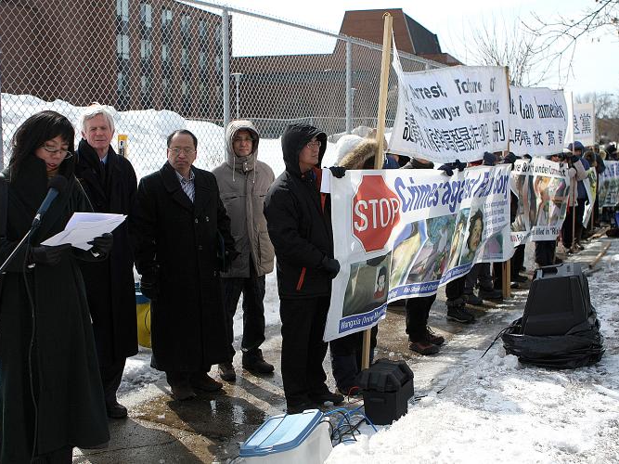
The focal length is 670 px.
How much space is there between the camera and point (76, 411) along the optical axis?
3.35 metres

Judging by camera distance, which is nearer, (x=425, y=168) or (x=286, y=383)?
(x=286, y=383)

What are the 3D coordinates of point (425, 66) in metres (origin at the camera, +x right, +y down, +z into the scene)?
(2.06, -2.93, 11.86)

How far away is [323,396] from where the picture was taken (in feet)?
16.1

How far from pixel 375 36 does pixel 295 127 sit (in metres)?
73.3

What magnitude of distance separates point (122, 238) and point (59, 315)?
1.34 metres

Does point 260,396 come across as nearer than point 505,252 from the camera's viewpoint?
Yes

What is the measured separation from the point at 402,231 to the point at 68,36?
4529mm

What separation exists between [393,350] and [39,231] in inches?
159

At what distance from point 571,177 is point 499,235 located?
12.3 feet

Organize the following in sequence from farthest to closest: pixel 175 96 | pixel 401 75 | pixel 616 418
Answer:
pixel 175 96 > pixel 401 75 > pixel 616 418

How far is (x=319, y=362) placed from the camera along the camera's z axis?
16.3 ft

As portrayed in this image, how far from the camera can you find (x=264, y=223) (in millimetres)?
5658

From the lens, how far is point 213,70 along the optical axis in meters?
6.92

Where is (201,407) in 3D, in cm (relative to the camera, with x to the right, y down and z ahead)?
(-80, 131, 497)

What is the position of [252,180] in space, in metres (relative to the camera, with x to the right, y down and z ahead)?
(-0.47, -0.43, 5.57)

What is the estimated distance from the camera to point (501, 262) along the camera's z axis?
861 cm

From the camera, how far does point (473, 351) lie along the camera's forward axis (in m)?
6.21

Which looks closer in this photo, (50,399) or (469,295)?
(50,399)

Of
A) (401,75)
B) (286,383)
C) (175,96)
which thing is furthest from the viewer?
(175,96)

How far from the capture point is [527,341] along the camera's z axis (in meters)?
5.03

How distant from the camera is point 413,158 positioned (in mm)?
6487

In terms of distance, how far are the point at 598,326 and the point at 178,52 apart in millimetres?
4797
